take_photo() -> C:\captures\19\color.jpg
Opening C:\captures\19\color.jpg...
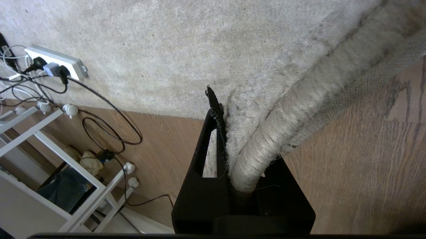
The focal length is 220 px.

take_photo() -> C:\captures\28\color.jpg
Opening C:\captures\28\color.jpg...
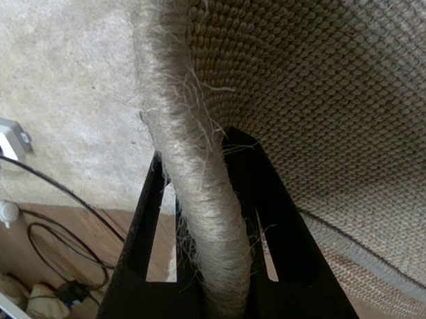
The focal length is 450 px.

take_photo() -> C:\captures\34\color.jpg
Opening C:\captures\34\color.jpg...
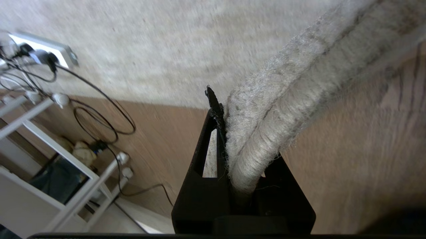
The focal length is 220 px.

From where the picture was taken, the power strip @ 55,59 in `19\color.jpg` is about 62.1 centimeters away.
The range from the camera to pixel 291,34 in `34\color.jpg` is 32.9 centimeters.
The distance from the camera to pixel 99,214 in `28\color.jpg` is 74.7 centimeters.
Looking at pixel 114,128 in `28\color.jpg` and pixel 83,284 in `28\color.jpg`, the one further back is pixel 83,284 in `28\color.jpg`.
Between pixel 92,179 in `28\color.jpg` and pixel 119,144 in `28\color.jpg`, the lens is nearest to pixel 119,144 in `28\color.jpg`.
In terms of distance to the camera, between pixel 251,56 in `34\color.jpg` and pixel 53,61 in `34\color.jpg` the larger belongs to pixel 53,61 in `34\color.jpg`.
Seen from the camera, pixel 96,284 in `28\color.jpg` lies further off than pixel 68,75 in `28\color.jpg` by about 47.0 centimeters.
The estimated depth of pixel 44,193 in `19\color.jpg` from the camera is 119.7 centimeters.
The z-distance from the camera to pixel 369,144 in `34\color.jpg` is 41.5 centimeters.
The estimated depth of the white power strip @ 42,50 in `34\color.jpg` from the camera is 60.3 centimeters.
